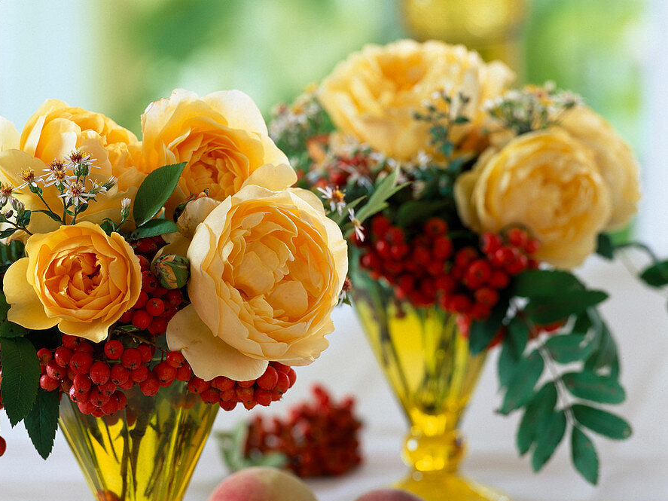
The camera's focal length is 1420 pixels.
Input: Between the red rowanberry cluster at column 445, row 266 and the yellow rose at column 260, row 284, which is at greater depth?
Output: red rowanberry cluster
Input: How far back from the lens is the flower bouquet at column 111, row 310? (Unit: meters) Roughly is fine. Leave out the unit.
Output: 0.65
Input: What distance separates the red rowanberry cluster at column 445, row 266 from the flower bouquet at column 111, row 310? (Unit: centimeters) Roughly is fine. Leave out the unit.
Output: 31
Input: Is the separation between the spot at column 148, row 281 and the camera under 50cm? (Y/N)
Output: N
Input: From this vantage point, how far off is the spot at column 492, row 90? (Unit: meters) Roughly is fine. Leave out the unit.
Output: 0.96
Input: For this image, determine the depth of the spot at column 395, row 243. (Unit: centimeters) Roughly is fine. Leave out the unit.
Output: 89
